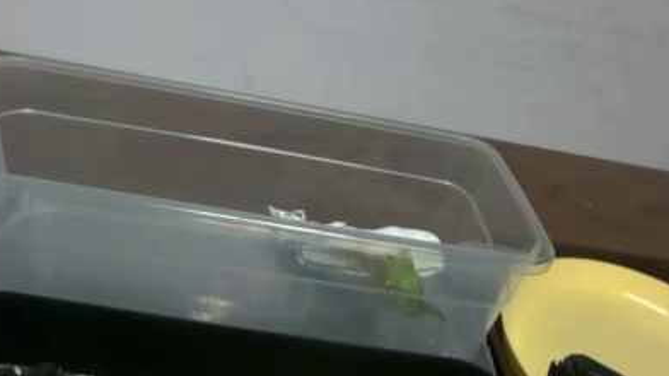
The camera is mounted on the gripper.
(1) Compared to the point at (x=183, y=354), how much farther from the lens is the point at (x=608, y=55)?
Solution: about 32.3 cm
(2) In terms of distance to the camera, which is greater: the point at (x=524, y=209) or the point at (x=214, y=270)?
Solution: the point at (x=524, y=209)
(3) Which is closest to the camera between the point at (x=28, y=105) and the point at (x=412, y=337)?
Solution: the point at (x=412, y=337)
